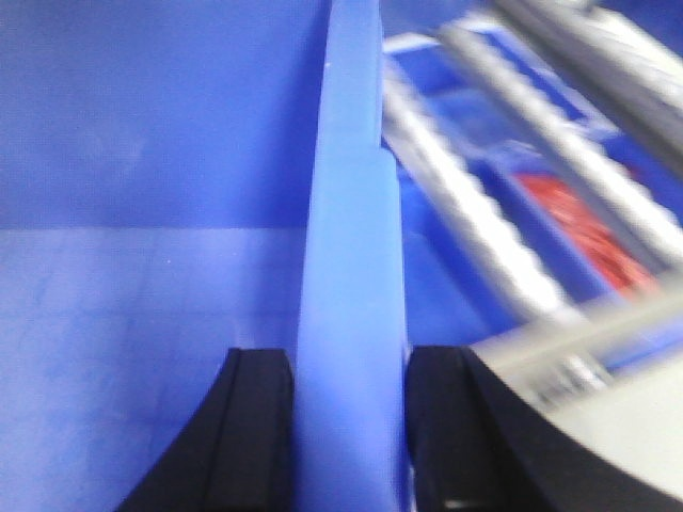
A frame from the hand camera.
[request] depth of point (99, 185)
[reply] 0.311 meters
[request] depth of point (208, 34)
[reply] 0.243 meters
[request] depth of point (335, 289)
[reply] 0.128 meters
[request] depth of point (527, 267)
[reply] 0.444 meters
